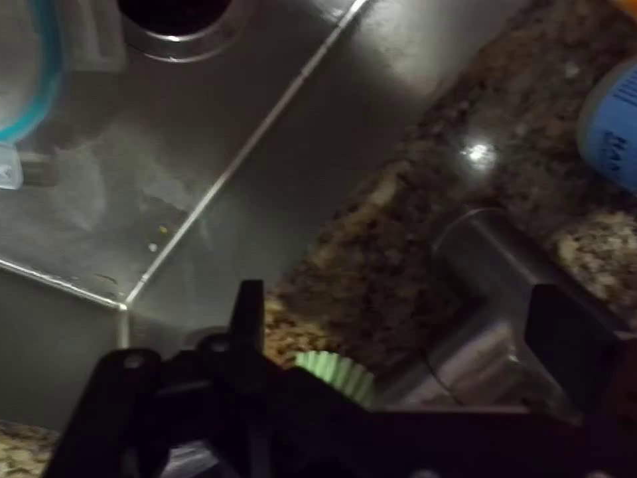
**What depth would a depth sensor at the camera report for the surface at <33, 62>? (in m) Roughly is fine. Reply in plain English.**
Somewhere near 0.26 metres.

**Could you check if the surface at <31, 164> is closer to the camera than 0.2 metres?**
No

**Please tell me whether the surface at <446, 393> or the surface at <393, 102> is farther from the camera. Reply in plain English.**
the surface at <393, 102>

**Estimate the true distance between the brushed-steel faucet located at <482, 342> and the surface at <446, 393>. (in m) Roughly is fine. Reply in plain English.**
Estimated: 0.03 metres.

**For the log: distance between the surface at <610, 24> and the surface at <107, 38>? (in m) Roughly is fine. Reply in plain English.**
The distance is about 0.25 metres.

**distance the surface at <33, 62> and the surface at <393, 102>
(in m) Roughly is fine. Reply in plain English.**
Around 0.24 metres.

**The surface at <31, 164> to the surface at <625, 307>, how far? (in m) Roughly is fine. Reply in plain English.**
Just about 0.39 metres.

